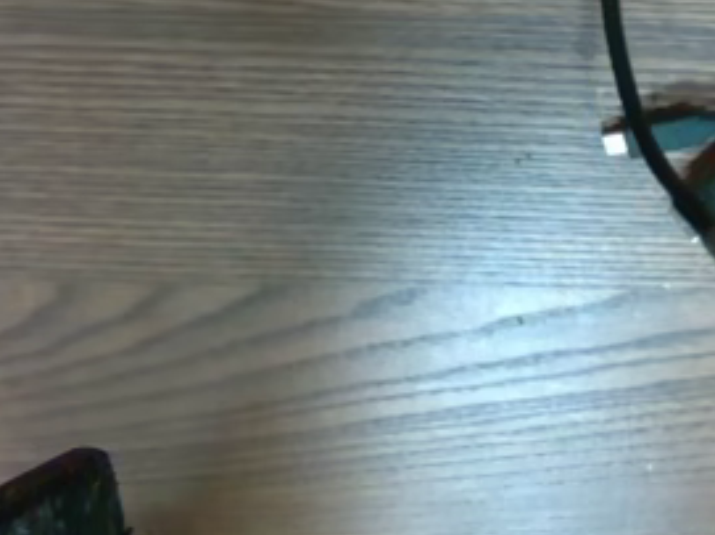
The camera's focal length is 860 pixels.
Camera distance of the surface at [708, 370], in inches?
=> 11.3 in
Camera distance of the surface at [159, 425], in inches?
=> 13.2 in
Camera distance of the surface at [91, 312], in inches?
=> 12.2 in
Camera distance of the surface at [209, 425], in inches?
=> 13.1 in
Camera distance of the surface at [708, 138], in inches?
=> 9.5 in
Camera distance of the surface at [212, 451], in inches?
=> 13.4 in
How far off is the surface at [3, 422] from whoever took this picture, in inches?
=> 13.5 in
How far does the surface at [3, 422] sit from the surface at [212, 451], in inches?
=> 2.9 in
